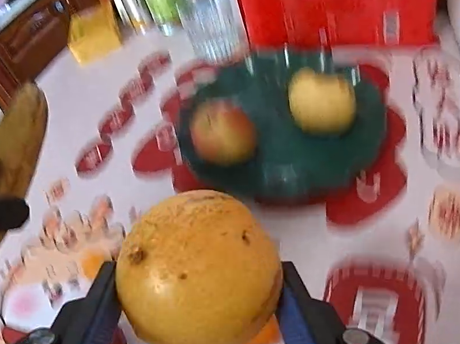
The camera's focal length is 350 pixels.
Could you tell me whether the red apple seen at x=223, y=133 would fit into a gap 30mm wide? Yes or no?

No

Planning a pinch grasp on the large orange seen at x=197, y=268: how wide is it?

It's about 49mm across.

